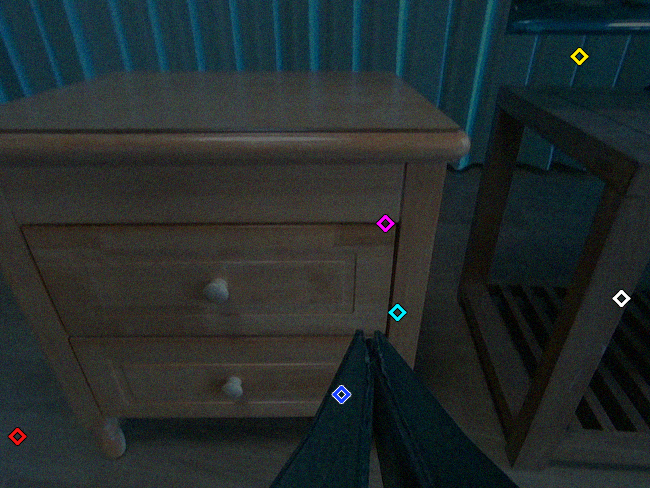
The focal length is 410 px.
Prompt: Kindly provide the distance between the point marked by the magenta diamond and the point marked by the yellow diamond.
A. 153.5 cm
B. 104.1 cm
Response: A. 153.5 cm

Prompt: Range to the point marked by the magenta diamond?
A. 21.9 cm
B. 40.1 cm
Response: B. 40.1 cm

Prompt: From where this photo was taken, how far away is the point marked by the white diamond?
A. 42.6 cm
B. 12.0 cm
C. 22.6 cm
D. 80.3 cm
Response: A. 42.6 cm

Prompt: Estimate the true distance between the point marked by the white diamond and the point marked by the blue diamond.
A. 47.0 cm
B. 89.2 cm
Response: A. 47.0 cm

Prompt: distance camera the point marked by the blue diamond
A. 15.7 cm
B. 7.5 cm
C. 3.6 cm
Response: B. 7.5 cm

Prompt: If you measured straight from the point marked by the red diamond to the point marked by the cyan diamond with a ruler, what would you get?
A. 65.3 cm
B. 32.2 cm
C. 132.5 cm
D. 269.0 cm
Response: A. 65.3 cm

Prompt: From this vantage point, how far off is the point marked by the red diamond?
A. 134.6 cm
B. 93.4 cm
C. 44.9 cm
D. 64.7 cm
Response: D. 64.7 cm

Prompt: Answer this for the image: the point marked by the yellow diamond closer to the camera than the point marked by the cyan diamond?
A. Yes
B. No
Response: B. No

